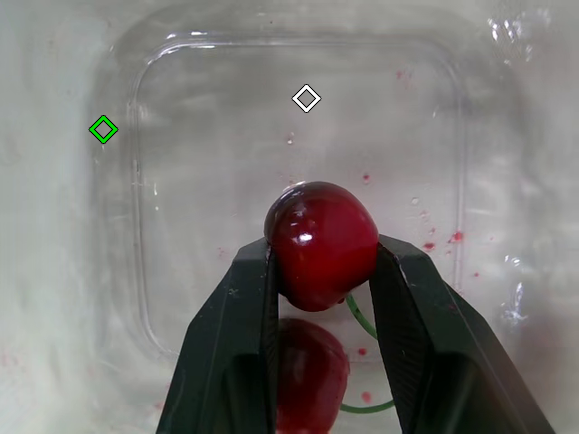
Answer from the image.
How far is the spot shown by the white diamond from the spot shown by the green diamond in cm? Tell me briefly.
My estimate is 6.0 centimeters.
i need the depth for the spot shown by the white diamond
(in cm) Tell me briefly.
10.4 centimeters, roughly.
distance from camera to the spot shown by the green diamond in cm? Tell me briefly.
I'd say 10.3 centimeters.
